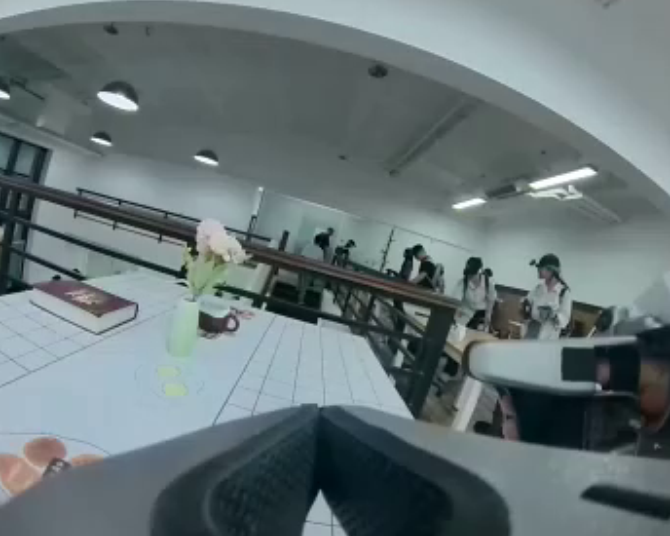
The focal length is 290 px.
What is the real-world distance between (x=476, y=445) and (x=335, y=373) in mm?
725

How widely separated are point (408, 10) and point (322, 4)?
0.45 m

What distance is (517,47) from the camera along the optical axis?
1311 mm

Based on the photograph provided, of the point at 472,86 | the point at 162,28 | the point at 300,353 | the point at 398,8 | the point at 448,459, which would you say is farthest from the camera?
the point at 162,28

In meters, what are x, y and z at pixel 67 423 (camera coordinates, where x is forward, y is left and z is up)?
(0.273, 0.347, -0.206)

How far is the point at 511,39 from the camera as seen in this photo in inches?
51.30

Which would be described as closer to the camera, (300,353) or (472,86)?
(300,353)

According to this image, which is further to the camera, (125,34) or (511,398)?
(125,34)

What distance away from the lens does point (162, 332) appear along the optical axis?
25.76 inches

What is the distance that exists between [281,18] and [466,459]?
1770 millimetres

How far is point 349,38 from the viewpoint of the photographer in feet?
4.22

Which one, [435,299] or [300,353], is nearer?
[300,353]

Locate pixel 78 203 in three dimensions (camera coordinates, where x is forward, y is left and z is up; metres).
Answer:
(1.185, 1.301, 0.328)

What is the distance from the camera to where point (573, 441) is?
0.471 ft

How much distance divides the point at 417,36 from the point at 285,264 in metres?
1.33

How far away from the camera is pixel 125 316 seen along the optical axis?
61.8cm

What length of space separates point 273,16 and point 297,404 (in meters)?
1.70

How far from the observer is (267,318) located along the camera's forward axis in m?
1.06

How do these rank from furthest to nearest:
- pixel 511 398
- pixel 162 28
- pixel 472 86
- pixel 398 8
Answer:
pixel 162 28, pixel 472 86, pixel 398 8, pixel 511 398

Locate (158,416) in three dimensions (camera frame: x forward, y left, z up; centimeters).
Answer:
(37.5, 26.4, -22.6)

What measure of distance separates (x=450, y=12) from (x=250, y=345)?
6.206 ft

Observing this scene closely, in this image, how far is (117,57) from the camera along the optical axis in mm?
2911

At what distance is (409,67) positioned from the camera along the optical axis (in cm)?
141.1
